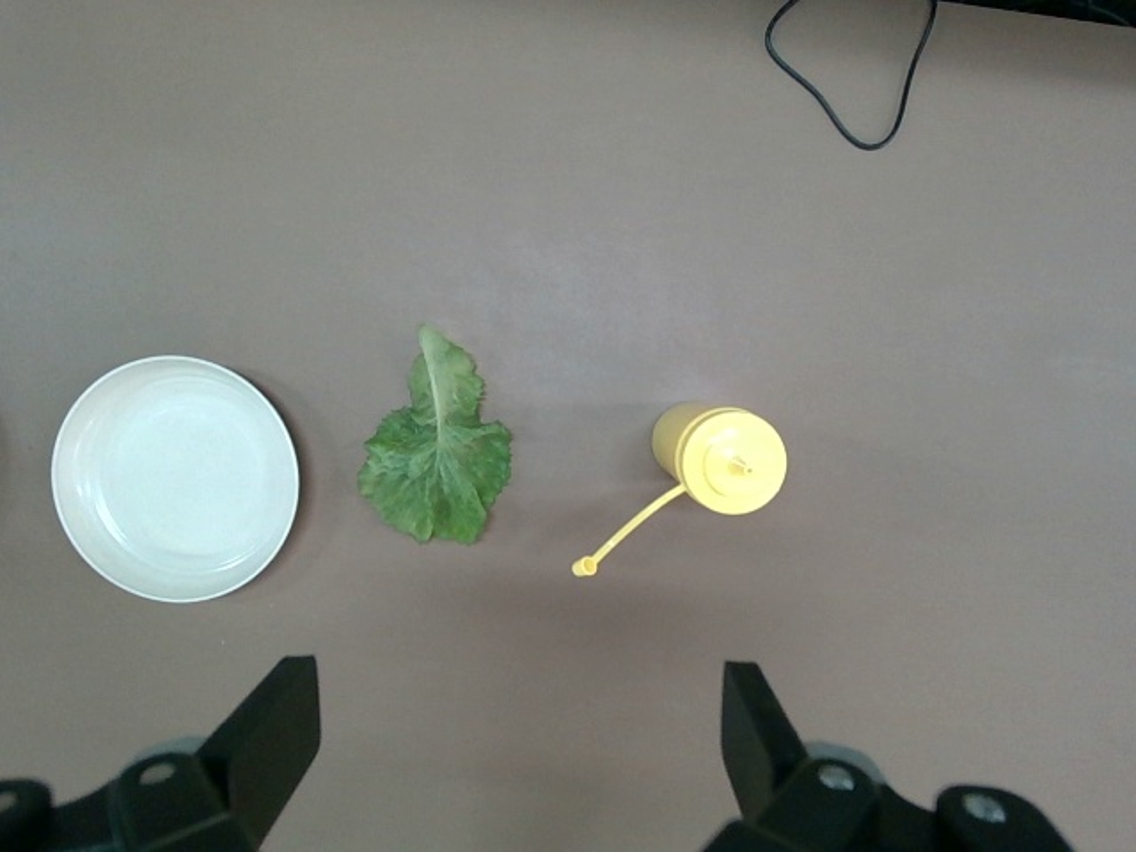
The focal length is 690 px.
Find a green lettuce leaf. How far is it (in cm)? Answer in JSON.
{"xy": [435, 471], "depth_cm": 54.9}
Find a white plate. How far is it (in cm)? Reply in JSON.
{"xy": [174, 471], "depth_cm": 56.1}
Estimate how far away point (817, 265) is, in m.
0.556
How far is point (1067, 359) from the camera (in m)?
0.560
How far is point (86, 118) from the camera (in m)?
0.550
